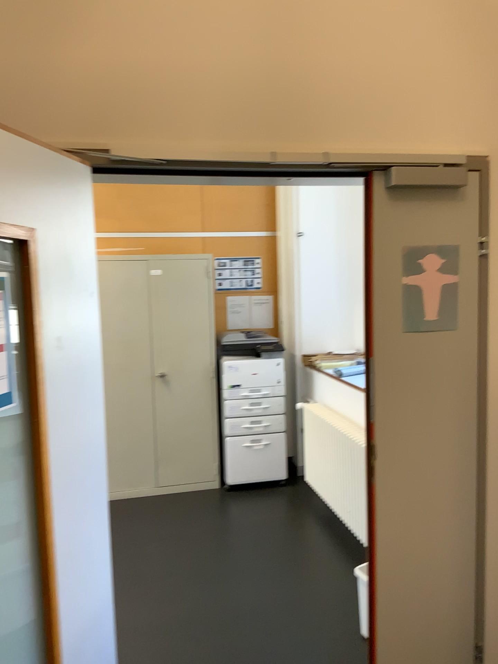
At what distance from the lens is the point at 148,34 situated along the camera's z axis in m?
1.69

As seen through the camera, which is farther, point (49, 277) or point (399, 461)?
point (399, 461)

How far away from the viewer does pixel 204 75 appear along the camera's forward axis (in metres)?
1.73

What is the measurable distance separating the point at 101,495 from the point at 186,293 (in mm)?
2886

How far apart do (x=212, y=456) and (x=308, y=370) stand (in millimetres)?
1042

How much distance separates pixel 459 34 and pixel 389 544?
5.90ft

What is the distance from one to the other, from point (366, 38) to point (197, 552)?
2.84 metres

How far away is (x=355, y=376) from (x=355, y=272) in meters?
1.13

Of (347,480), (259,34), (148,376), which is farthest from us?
(148,376)

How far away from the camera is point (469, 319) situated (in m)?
1.94

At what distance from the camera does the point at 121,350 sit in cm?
428

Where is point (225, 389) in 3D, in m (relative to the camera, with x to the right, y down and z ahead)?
(-0.17, 0.50, 4.32)

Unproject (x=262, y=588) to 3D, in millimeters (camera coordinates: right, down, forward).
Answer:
(74, 1397, 2930)

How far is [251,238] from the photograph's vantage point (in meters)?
4.93

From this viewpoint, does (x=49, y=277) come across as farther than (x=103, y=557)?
No

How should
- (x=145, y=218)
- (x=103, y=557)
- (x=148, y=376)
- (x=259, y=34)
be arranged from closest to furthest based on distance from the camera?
(x=103, y=557) < (x=259, y=34) < (x=148, y=376) < (x=145, y=218)

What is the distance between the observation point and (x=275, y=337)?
16.3 feet

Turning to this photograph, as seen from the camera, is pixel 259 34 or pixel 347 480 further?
pixel 347 480

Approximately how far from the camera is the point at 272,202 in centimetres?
494

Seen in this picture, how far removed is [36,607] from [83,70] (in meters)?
1.47

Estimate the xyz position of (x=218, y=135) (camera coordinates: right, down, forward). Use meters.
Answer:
(-0.10, -0.60, 1.76)

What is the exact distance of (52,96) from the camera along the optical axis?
5.42 ft

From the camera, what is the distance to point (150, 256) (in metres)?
4.43
